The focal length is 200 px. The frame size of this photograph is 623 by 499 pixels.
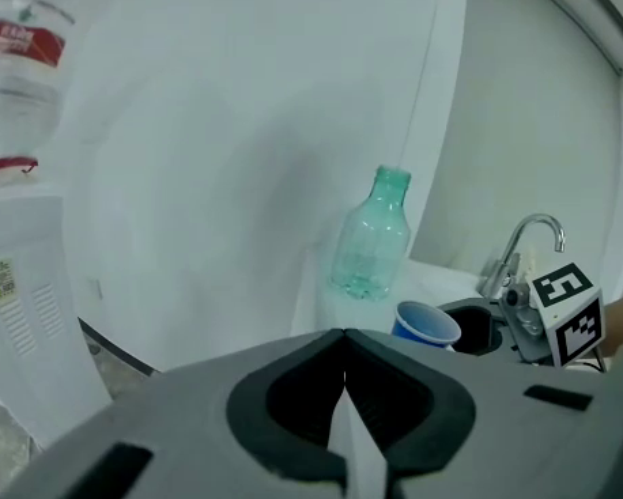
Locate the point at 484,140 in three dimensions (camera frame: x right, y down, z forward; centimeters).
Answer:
(57.2, -36.0, 48.0)

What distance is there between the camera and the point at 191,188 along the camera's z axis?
50.6cm

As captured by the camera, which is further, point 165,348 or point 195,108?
point 165,348

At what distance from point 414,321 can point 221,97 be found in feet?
2.046

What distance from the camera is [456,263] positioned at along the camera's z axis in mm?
601

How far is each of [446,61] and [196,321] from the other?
1.053m

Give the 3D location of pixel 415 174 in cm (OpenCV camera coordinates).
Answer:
(24.5, -17.8, 42.7)

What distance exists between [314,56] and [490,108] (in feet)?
2.016

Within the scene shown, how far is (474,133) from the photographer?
48.1 centimetres

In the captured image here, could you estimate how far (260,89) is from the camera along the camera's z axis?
0.415 metres

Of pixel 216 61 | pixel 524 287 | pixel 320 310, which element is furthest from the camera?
pixel 216 61

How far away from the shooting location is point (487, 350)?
15.0 centimetres

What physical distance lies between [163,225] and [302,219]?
0.415m

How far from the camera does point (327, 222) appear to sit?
48.8 cm

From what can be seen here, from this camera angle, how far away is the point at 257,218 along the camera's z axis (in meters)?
0.506

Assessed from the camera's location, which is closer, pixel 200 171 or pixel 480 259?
pixel 200 171

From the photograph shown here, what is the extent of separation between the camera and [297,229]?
50.2cm

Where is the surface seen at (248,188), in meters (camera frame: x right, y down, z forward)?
(-0.158, -0.148, 0.488)

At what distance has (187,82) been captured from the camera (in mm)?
426

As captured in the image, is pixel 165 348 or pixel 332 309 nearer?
pixel 332 309

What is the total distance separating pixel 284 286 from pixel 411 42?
28.60 inches

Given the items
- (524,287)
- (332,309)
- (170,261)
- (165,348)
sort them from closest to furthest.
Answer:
1. (524,287)
2. (332,309)
3. (170,261)
4. (165,348)

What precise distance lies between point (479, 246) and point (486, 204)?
152 millimetres
